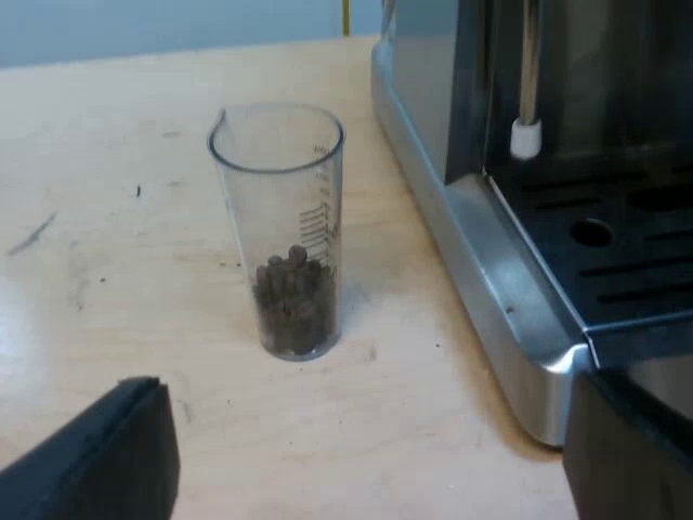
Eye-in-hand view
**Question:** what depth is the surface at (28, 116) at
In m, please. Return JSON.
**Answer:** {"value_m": 0.491}

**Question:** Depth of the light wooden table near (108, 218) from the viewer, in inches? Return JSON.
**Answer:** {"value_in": 15.7}

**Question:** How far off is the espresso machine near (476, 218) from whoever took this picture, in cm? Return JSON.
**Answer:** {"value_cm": 30.7}

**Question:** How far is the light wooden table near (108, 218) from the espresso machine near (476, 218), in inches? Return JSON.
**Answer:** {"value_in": 8.8}

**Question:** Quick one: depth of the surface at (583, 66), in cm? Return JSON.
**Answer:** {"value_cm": 30.2}

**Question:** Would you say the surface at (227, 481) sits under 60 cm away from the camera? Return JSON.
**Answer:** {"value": true}

